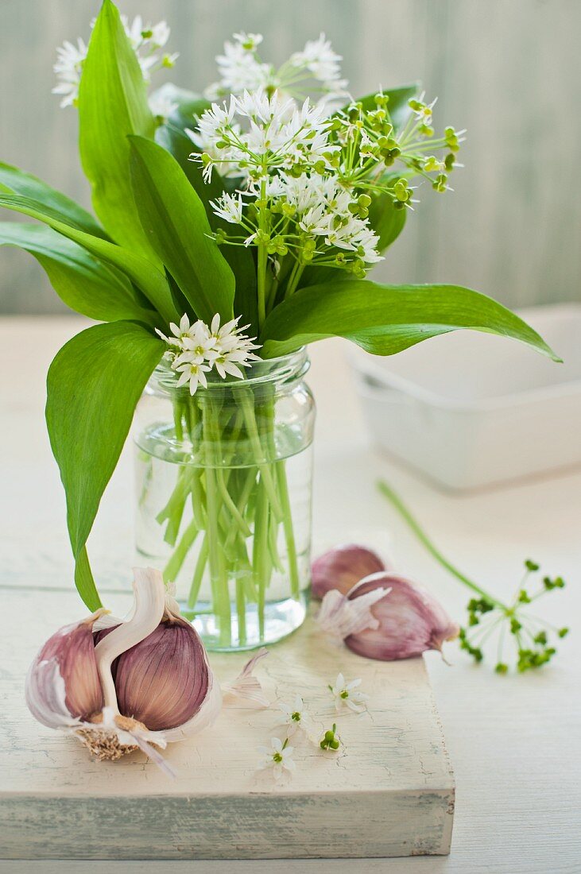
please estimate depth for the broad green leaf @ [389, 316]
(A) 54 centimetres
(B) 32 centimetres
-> (A) 54 centimetres
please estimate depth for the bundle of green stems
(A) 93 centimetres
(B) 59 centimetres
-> (B) 59 centimetres
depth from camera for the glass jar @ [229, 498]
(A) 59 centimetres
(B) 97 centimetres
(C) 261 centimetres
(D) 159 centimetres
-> (A) 59 centimetres
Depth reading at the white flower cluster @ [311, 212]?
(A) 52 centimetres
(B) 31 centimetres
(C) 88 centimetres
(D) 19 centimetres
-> (A) 52 centimetres
